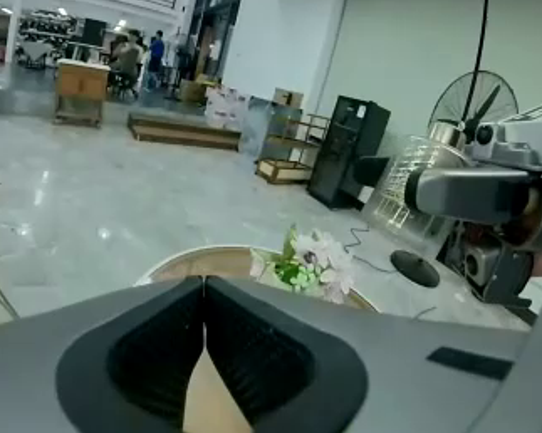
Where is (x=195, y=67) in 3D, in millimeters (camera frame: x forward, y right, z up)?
(5673, -1852, 3865)

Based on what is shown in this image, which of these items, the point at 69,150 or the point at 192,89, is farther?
the point at 192,89

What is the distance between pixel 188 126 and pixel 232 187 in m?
1.373

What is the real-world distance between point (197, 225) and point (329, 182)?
1.523 m

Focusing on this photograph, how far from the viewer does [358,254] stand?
78.36 inches

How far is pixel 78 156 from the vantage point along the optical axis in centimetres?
169.5

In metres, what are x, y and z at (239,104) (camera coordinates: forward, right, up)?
(3.596, -0.434, 1.679)

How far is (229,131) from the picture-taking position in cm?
348.5

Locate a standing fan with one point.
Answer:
[474,106]

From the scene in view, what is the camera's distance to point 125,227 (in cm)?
126.7

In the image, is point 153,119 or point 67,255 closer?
point 67,255

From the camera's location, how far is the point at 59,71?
177.9 cm

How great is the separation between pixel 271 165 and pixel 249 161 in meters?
0.580

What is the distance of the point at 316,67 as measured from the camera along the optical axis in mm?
2977

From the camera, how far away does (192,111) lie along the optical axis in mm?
3804

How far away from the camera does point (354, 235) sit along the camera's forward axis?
2.271 m

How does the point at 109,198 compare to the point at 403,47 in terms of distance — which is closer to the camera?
the point at 109,198

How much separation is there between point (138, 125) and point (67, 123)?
896mm
